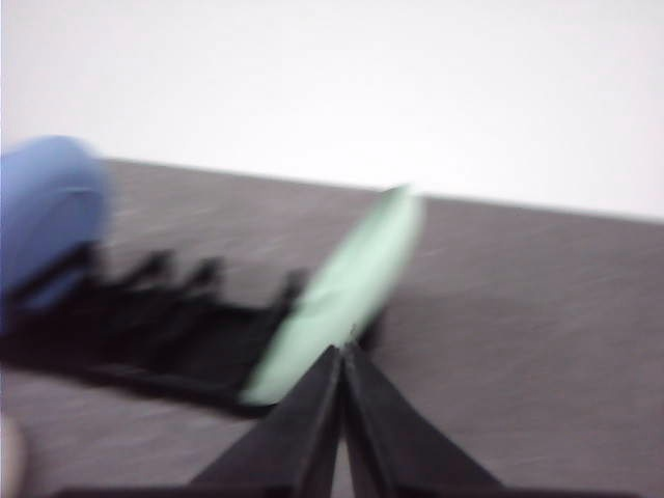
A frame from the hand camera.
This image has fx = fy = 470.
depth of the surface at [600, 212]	697 millimeters
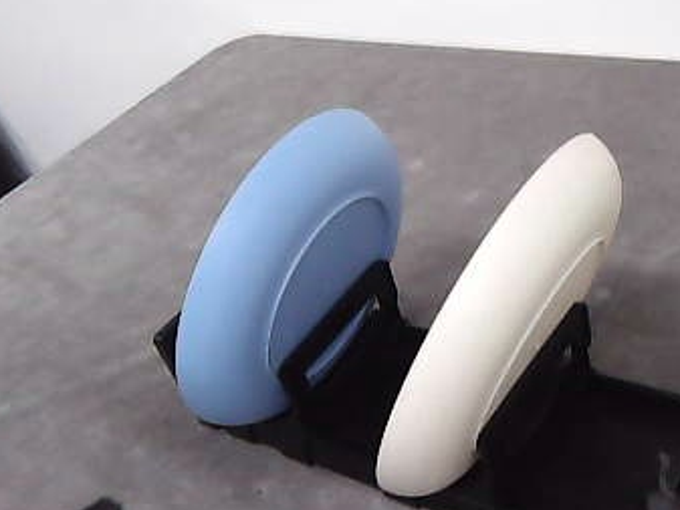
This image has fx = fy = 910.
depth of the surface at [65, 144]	1648 millimeters
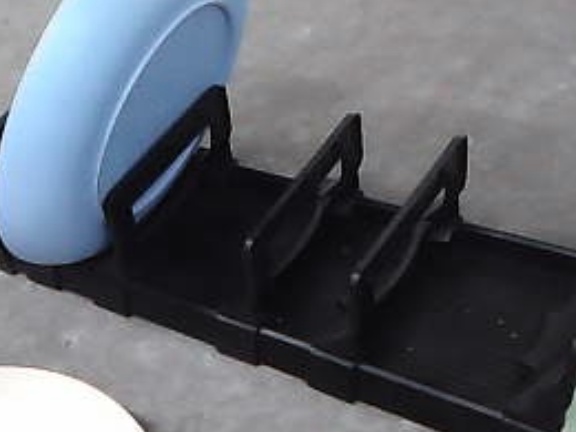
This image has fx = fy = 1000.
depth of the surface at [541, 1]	694 millimeters
